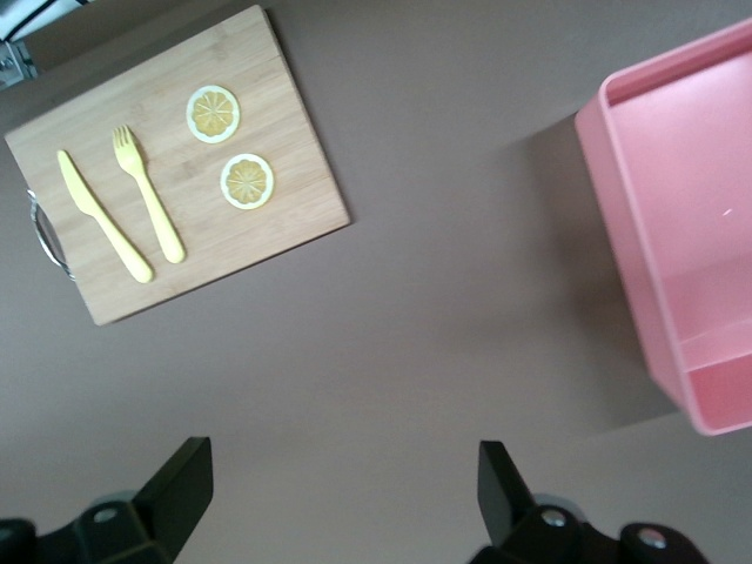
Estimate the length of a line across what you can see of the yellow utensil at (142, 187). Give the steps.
True size ≈ 16.0 cm
Endpoints: (116, 128), (176, 262)
Size in the image = √((176 - 116)² + (262 - 128)²) = 147 px
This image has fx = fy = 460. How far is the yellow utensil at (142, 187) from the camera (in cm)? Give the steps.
Distance = focal length · true size / size in the image = 460 · 16.0 / 147 = 50.1 cm
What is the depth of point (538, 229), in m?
0.481
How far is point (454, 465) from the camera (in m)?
0.536
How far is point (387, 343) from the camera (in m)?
0.520
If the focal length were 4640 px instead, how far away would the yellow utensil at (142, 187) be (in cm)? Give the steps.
Distance = focal length · true size / size in the image = 4640 · 16.0 / 147 = 505.0 cm
